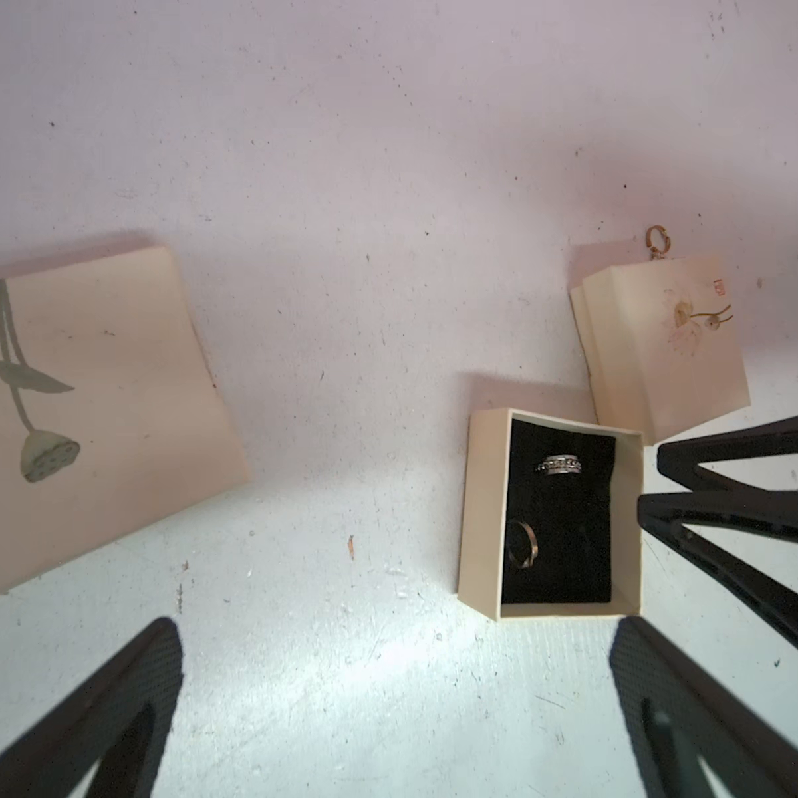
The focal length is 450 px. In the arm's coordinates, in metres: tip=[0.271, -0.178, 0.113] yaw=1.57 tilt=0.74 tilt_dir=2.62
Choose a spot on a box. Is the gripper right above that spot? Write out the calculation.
Box: pixel (656, 325)
Spot straight below the gripper: (295, 559)
Offset right in the picture ≈ 0.173 m
Offset up in the picture ≈ 0.102 m
Picture right, in the arm's axes = (cos(yaw), sin(yaw)) = (cos(1.57), sin(1.57)) = (0.001, 1.000)
Picture up, in the arm's axes = (-sin(yaw), cos(yaw)) = (-1.000, 0.001)
Move = offset right × picture right + offset up × picture up = 0.173 × (0.001, 1.000) + 0.102 × (-1.000, 0.001) = (-0.102, 0.173) m
Goal = tip + move = (0.271, -0.178) + (-0.102, 0.173) = (0.169, -0.005) m
Distance to move = √((-0.102)² + 0.173²) = 0.201 m
Lined up (within 0.02 m)? 0.201 ≥ 0.02, so no
